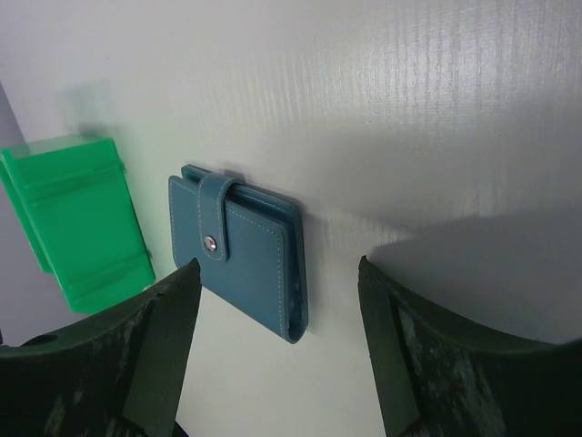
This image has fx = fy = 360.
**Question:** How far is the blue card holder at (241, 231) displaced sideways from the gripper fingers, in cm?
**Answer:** Roughly 2.0 cm to the left.

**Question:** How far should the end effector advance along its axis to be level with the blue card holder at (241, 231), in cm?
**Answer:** Something like 3.1 cm.

